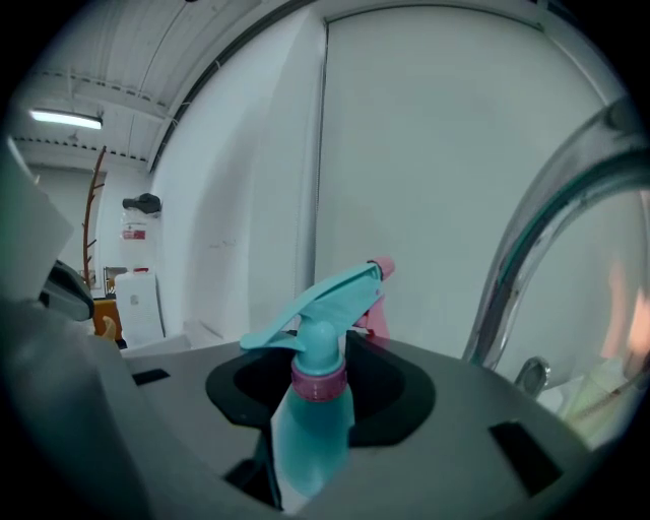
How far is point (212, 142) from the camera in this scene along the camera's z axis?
335 mm

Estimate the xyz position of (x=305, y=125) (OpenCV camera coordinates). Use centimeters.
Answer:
(-5.4, -34.6, 32.6)

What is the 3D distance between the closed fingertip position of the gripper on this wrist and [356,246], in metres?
0.230

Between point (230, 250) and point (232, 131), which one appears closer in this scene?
point (230, 250)

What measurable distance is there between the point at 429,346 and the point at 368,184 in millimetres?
355

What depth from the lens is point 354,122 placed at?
1.024 feet

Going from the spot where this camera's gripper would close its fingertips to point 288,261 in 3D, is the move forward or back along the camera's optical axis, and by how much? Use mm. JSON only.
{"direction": "forward", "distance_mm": 204}

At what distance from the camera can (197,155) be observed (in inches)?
15.32

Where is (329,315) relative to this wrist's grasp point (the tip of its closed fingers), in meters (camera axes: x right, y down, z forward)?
(0.009, -0.022, -0.026)

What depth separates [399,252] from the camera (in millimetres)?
276

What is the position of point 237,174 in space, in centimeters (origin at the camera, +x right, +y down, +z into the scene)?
(-17.2, -16.2, 25.1)

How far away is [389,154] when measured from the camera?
0.282 m

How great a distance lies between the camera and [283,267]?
0.298 meters

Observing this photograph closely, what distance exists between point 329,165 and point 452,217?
0.293 meters

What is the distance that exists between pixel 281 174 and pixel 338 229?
6.45 inches

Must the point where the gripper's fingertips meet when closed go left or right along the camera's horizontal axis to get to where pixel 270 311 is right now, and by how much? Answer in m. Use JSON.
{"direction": "left", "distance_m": 0.095}

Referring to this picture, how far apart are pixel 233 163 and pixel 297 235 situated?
210 millimetres

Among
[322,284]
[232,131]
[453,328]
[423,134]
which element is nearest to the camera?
[322,284]

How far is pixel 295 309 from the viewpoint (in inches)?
2.84

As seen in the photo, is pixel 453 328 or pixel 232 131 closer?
pixel 453 328

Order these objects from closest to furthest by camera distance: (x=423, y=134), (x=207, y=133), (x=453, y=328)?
(x=453, y=328)
(x=423, y=134)
(x=207, y=133)

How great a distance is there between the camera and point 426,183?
0.832 feet

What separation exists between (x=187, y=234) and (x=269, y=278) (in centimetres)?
35.4

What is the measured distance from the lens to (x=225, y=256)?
257mm

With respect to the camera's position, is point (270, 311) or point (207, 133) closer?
point (270, 311)

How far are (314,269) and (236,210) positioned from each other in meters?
0.205

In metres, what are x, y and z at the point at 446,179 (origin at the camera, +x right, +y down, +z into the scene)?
(0.236, -0.154, 0.236)
